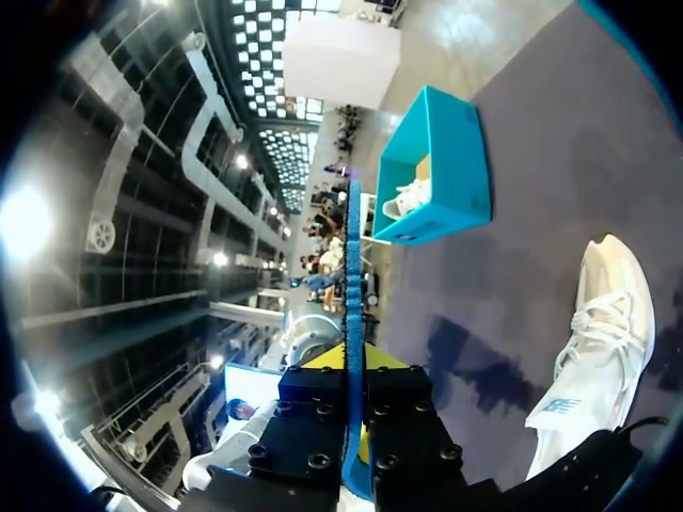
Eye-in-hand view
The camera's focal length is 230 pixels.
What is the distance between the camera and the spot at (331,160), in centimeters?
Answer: 675.8 cm
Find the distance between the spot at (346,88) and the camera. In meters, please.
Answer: 4.424 m
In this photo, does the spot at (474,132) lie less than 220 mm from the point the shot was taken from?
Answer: no
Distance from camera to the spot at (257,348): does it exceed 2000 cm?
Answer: no
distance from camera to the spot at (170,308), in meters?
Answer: 4.158 m
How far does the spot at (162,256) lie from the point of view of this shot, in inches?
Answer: 151.6 in
